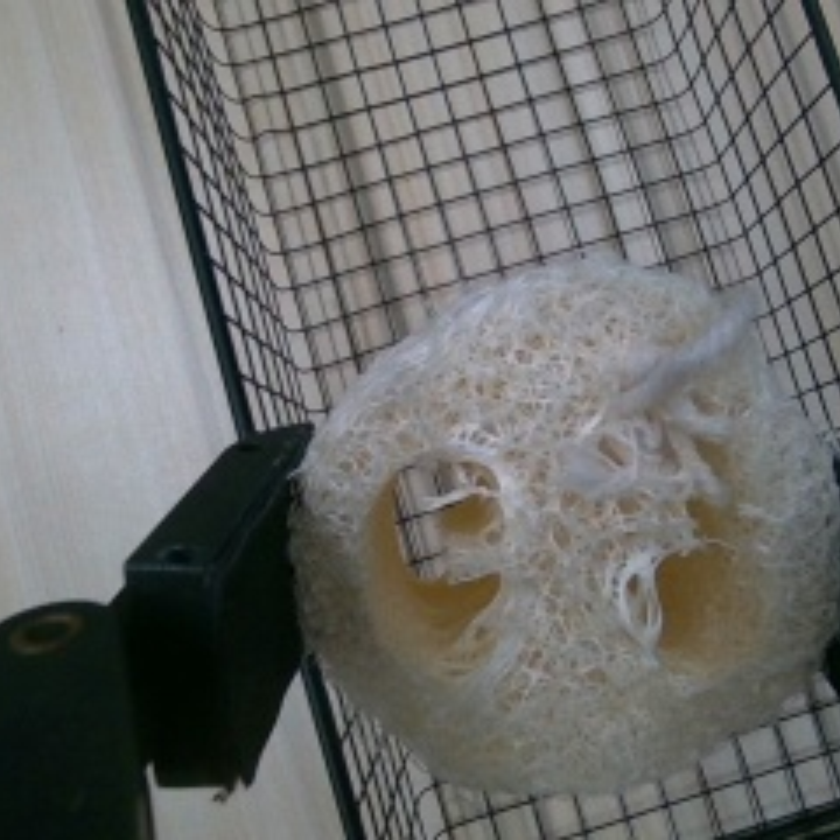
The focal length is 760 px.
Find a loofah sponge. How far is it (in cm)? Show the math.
Pixel: (572, 526)
Opposite edges: (328, 674), (795, 406)
Size in pixels = sqrt((795 - 328)**2 + (674 - 406)**2) = 538 px
Real size ~ 5.6 cm
Depth = focal length * real size / size in pixels = 760 * 5.6 / 538 = 7.9 cm
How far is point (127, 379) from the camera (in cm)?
23.7
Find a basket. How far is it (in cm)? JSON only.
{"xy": [309, 159], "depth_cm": 24.4}
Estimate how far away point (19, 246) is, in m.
0.24
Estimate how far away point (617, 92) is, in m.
0.24
